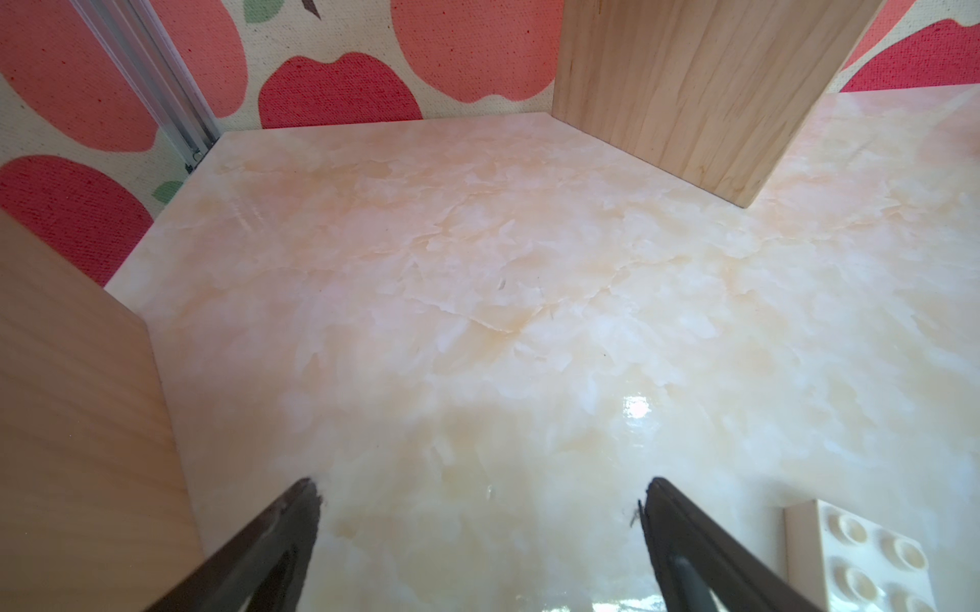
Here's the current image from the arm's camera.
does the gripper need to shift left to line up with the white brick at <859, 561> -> no
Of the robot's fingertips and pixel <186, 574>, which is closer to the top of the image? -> the robot's fingertips
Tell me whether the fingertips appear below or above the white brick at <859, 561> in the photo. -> above
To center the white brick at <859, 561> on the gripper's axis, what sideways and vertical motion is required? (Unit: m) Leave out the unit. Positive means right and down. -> (0.130, 0.041)
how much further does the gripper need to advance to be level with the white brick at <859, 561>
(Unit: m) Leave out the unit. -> 0.005
